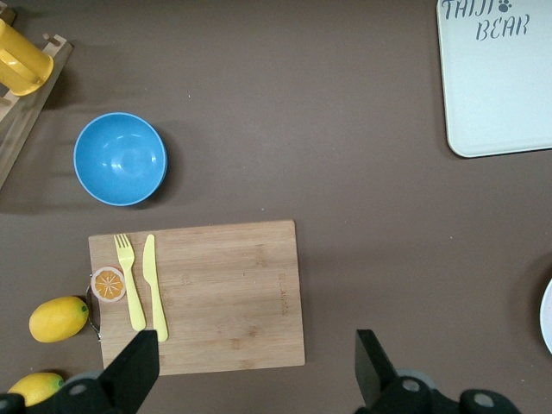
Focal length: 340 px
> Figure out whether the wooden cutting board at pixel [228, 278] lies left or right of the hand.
Left
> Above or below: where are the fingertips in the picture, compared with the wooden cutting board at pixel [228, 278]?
Below
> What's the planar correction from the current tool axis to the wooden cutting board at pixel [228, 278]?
Left: 6.9 centimetres / down: 7.7 centimetres
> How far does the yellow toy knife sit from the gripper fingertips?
41.3 centimetres
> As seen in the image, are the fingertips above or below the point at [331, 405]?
Above
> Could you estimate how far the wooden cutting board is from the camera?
53.1 centimetres
